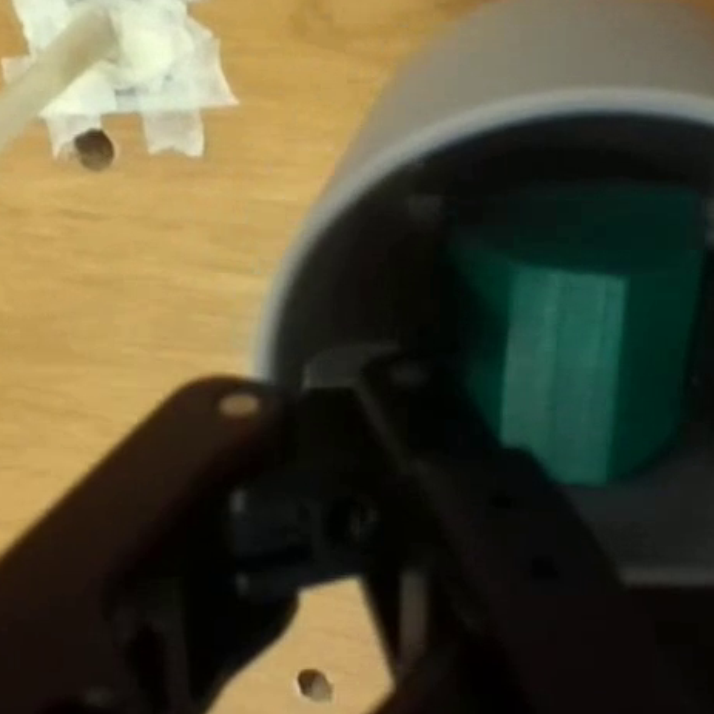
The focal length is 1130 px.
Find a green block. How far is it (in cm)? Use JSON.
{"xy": [575, 255], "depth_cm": 14.6}
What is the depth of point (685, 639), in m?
0.088
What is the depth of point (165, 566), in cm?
9.6
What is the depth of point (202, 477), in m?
0.106
